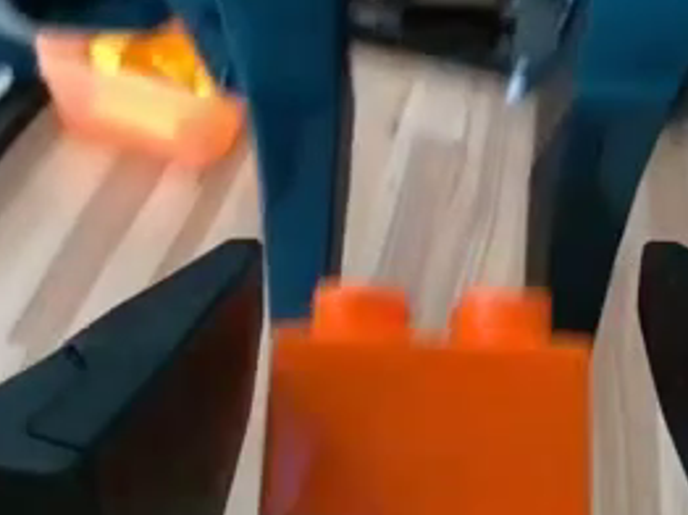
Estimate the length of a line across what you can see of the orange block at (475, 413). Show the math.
Real size ≈ 3.4 cm
Edges: (268, 404), (588, 419)
Size in the image = √((588 − 268)² + (419 − 404)²) = 320 px
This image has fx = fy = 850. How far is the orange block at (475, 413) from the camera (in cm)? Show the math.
Distance = focal length × real size ÷ size in the image = 850 × 3.4 ÷ 320 = 9.0 cm
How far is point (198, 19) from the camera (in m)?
0.147
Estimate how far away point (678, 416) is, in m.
0.094
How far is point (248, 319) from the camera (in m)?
0.096
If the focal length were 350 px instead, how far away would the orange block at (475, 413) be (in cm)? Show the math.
Distance = focal length × real size ÷ size in the image = 350 × 3.4 ÷ 320 = 3.7 cm
